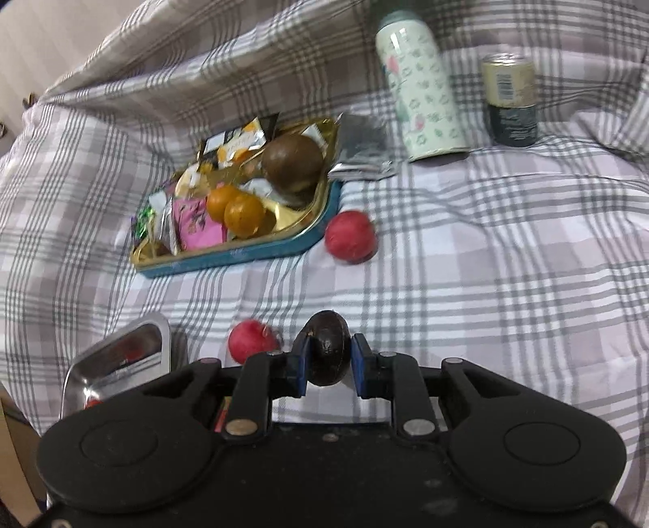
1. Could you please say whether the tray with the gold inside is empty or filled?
Filled with items
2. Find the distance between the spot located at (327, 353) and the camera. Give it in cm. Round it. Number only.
13
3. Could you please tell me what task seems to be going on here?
Picking up and sorting items
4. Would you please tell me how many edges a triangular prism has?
A triangular prism has nine edges.
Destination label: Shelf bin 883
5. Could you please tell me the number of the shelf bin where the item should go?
The item should go in shelf bin 883.
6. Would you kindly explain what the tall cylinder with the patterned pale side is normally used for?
It looks like a drink bottle, which is normally used for carrying a drink.
